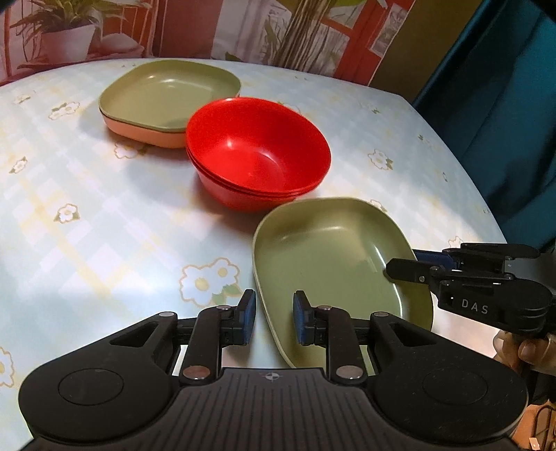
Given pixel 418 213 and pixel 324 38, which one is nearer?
pixel 418 213

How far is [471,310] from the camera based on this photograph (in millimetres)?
142

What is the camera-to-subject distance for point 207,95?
0.288 m

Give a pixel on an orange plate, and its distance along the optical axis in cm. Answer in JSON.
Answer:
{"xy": [146, 133], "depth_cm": 20.7}

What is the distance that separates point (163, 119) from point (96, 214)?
13.1cm

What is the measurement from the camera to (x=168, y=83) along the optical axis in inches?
10.93

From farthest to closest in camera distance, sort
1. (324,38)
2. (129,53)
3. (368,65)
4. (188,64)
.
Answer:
(368,65) > (324,38) > (129,53) > (188,64)

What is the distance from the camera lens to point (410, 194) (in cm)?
32.0

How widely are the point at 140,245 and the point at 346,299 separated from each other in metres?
0.166

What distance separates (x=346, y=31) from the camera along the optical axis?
43.3 cm

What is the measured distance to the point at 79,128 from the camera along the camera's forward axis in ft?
0.718

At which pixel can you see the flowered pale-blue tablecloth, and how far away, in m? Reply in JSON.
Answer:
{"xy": [87, 215], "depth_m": 0.178}

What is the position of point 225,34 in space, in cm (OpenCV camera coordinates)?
(-9.9, -42.0, 42.0)

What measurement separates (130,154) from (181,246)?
0.383 ft

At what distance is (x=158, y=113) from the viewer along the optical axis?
0.251 meters

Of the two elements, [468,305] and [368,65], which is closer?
[468,305]

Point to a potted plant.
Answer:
(62,42)

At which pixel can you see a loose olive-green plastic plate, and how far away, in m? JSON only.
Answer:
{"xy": [330, 256], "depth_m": 0.210}

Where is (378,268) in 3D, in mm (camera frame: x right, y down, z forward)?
(94, 31, 216)

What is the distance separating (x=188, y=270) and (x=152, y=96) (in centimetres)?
22.7

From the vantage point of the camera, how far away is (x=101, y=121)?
0.766 feet
